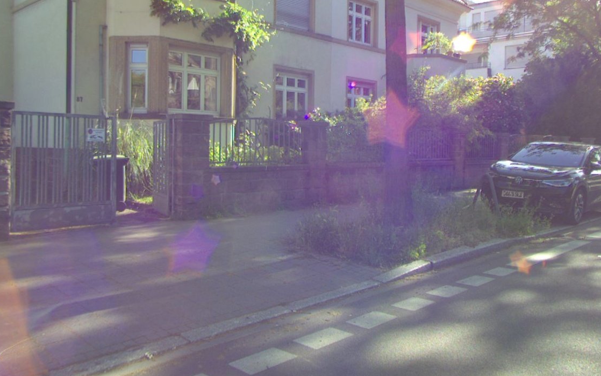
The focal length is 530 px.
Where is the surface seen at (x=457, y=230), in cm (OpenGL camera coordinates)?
(238, -61, -851)

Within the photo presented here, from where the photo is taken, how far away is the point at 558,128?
94.0 feet

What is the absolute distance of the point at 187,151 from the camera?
910cm

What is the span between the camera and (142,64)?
13004mm

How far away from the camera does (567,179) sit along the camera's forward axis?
36.4 ft

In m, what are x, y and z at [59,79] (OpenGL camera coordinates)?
(-6.20, 2.65, -13.07)

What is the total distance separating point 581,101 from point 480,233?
21639mm

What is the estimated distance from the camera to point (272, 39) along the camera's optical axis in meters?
17.4

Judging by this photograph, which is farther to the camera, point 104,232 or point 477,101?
point 477,101

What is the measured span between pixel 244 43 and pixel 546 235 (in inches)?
361

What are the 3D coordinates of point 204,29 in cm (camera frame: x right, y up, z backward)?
(-255, 403, -1371)

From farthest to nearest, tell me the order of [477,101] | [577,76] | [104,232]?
[577,76], [477,101], [104,232]

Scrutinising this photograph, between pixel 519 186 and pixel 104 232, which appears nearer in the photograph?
pixel 104 232

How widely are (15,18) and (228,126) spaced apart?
288 inches

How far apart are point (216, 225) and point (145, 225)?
1118 millimetres

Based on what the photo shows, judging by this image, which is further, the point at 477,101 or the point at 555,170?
the point at 477,101

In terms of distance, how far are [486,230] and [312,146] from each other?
13.3ft

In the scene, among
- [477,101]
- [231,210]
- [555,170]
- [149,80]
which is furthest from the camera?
[477,101]

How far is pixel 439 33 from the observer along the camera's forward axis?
2316 centimetres

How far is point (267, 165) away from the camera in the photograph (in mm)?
10525

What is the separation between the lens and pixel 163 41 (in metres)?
12.9

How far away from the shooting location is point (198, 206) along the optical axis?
940 cm

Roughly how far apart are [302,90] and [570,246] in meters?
11.7
